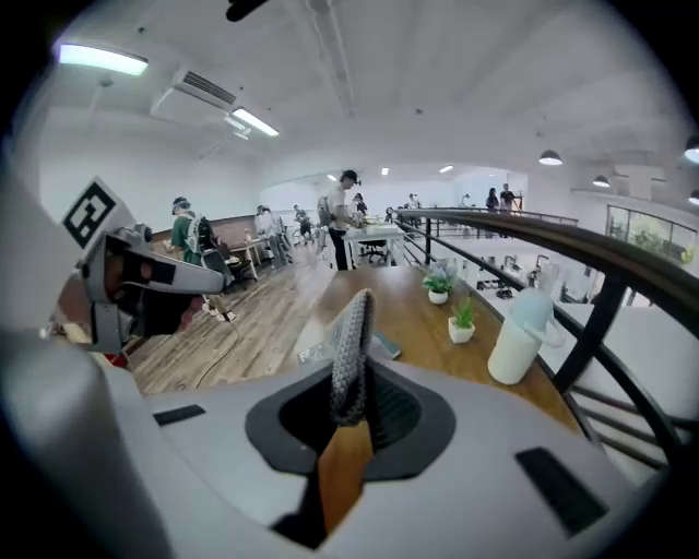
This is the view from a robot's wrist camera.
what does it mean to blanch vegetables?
boil briefly, then cool in ice water
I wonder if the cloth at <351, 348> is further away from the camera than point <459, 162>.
No.
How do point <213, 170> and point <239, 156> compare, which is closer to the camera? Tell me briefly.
Point <213, 170> is closer to the camera.
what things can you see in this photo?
there's a grey knitted cloth in the gripper, a wooden table with two small potted plants and a pale bottle, a black railing, and some people working at desks.
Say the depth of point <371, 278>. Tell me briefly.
Roughly 0.74m from the viewpoint.
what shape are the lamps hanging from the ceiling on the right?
dome shaped
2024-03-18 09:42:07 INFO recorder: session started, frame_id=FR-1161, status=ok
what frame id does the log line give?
the frame id in the log is FR-1161.
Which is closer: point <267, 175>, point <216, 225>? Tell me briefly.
Pretty sure it's point <216, 225>.
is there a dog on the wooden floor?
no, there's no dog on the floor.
